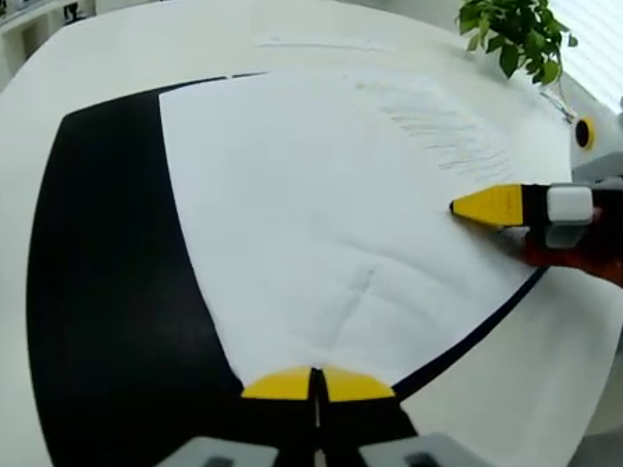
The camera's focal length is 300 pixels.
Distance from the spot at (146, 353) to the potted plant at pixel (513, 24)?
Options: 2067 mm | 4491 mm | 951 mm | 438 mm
951 mm
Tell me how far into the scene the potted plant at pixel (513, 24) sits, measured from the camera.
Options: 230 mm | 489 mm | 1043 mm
489 mm
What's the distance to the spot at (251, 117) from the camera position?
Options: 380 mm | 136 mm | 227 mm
227 mm
